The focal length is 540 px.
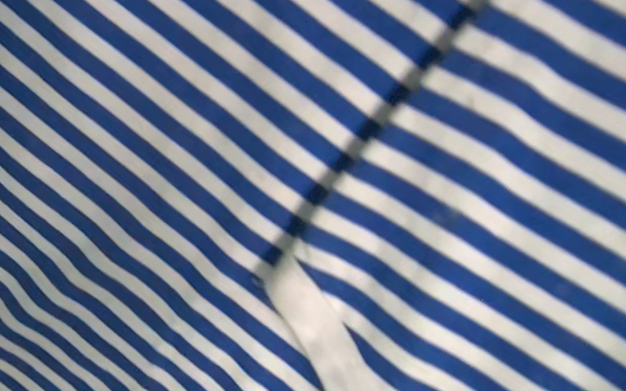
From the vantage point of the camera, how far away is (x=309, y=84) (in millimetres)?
156

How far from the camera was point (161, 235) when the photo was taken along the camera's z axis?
0.165 m

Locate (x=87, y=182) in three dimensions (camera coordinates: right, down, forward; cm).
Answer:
(-7.2, -0.5, 16.6)

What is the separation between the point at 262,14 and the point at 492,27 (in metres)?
0.054

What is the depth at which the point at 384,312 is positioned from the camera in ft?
0.525

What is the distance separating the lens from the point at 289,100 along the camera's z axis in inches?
6.17

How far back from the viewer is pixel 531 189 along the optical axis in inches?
6.06

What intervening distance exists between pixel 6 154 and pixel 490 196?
0.145m

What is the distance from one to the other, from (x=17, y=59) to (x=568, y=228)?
161 mm

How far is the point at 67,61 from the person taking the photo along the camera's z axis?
0.163 m

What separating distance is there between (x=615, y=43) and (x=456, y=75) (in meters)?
0.031

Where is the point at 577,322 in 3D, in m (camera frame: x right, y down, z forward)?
(0.063, 0.031, 0.156)

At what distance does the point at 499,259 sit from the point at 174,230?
0.290 ft

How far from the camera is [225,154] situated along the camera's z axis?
161mm

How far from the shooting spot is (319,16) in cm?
15.4

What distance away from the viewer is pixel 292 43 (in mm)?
155

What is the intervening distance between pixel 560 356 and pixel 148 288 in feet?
0.376

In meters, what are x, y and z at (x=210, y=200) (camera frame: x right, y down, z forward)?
(-0.031, 0.001, 0.162)
